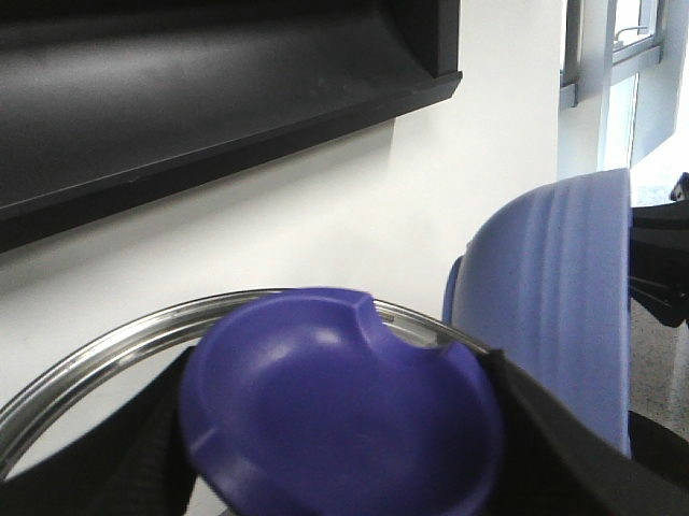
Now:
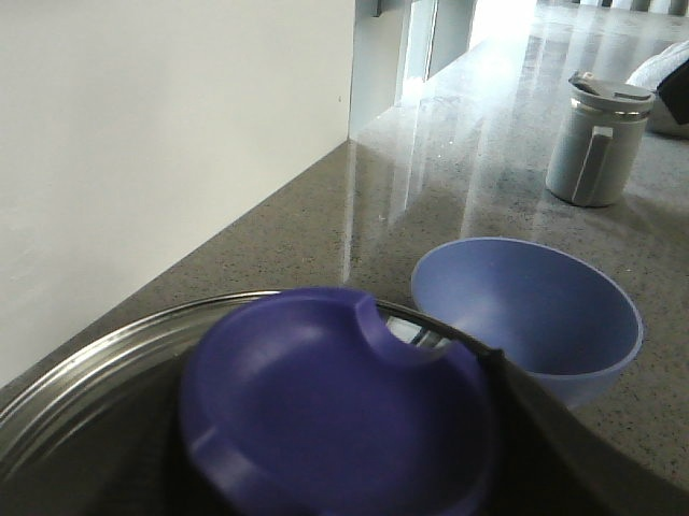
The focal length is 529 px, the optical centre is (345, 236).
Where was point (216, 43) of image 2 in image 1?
[456, 186]
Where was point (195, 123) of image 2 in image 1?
[441, 241]
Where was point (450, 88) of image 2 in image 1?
[656, 177]
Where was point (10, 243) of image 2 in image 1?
hidden
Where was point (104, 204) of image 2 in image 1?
[390, 301]
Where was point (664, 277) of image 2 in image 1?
out of view
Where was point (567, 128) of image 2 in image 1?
out of view
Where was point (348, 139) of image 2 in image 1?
hidden
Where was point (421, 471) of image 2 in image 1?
on the gripper
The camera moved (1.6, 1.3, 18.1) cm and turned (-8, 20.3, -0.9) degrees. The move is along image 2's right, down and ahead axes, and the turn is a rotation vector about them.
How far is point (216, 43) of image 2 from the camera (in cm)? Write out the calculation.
Same point in image 1: (456, 186)
Lens distortion: small
Corrected for the turn = (456, 186) rotated by (8, -20.3, 0.9) degrees = (268, 110)
Parallax in y = 110 - 43 = 67 px
Pixels from centre = 110 - 236 = -126 px
Depth = (focal length * move down - pixels from centre * move ahead) / parallax = (529 * 1.3 - (-126) * 18.1) / 67 = (687.7 - (-2280.6)) / 67 = 2968.3 / 67 = 44.3 cm
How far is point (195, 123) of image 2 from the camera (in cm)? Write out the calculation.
Same point in image 1: (441, 241)
Lens distortion: small
Corrected for the turn = (441, 241) rotated by (8, -20.3, 0.9) degrees = (252, 166)
Parallax in x = 252 - 195 = 57 px
Pixels from centre = 252 - 345 = -93 px
Depth = (focal length * move right - pixels from centre * move ahead) / parallax = (529 * 1.6 - (-93) * 18.1) / 57 = (846.4 - (-1683.3)) / 57 = 2529.7 / 57 = 44.4 cm
